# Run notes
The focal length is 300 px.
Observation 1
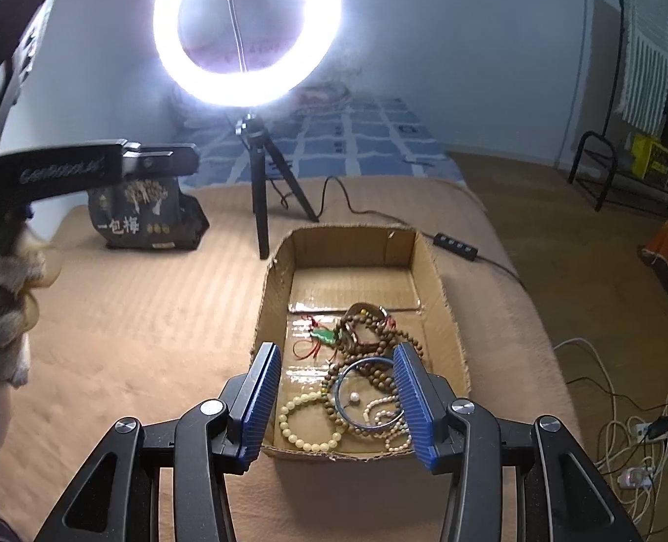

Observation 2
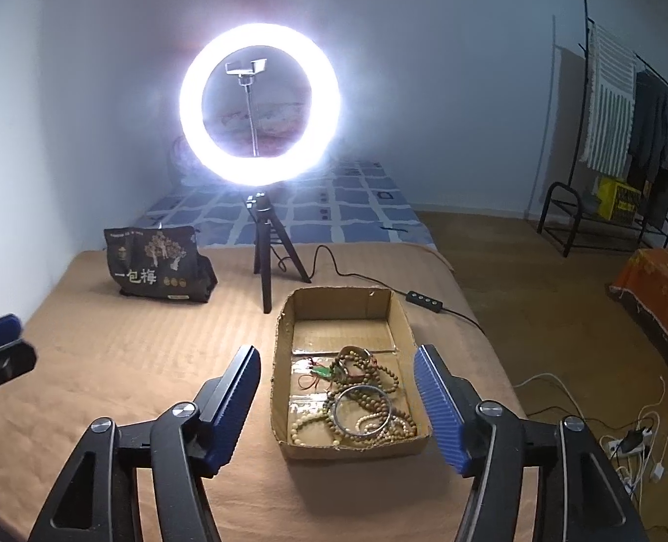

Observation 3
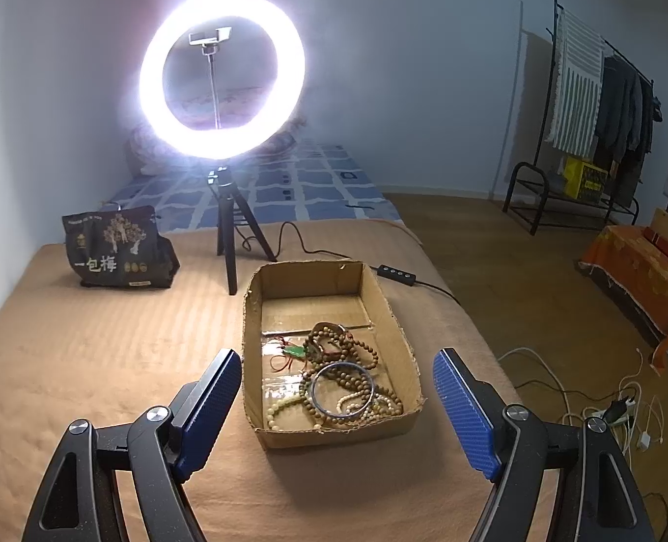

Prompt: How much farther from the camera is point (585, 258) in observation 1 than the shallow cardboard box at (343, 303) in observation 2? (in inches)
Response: 16.2in

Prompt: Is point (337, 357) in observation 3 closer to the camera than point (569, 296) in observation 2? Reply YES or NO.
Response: YES

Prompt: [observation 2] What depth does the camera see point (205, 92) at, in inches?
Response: Around 15.2in

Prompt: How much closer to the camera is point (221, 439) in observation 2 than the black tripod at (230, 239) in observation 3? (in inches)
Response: 15.7in

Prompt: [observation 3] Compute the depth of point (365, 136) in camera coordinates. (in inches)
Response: Around 63.7in

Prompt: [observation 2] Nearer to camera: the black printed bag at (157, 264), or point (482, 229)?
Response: The black printed bag at (157, 264)

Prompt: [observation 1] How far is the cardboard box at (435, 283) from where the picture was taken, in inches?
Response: Around 11.9in

